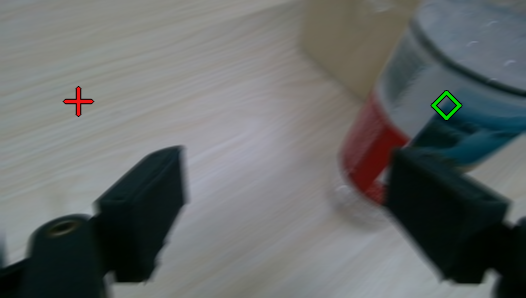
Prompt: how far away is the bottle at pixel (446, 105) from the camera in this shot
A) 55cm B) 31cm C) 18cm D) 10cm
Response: D) 10cm

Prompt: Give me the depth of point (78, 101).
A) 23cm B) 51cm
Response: A) 23cm

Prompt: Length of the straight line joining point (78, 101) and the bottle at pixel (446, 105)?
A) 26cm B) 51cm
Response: A) 26cm

